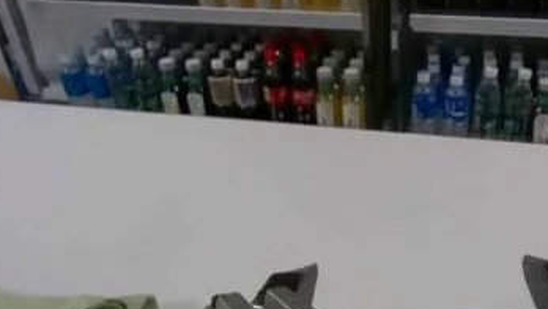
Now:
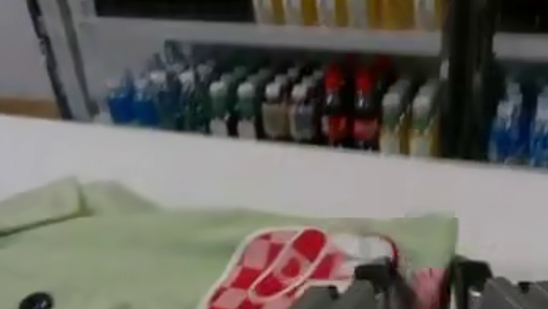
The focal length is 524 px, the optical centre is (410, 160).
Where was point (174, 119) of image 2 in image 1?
[126, 92]
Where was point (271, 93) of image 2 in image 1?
[216, 67]
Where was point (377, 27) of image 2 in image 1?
[307, 7]
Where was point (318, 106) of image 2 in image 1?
[260, 78]
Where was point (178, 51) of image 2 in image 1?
[127, 27]
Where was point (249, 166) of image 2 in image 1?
[188, 131]
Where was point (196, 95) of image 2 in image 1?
[146, 69]
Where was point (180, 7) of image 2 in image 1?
out of view
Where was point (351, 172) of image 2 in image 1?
[261, 133]
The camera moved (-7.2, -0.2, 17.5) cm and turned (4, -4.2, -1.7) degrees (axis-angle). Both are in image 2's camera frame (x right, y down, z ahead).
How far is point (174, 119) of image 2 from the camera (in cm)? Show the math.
Same point in image 1: (126, 92)
Lens distortion: small
With the camera's turn undone = (126, 92) rotated by (-4, 4.2, 1.7) degrees = (177, 123)
Shift in y = 123 − 119 = 4 px, too small to triangulate
Estimated depth ≈ 131.8 cm
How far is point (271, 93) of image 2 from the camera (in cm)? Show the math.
Same point in image 1: (216, 67)
Lens distortion: small
With the camera's turn undone = (216, 67) rotated by (-4, 4.2, 1.7) degrees = (262, 101)
Shift in x = 262 − 271 = -9 px, too small to triangulate
Estimated depth ≈ 123.0 cm
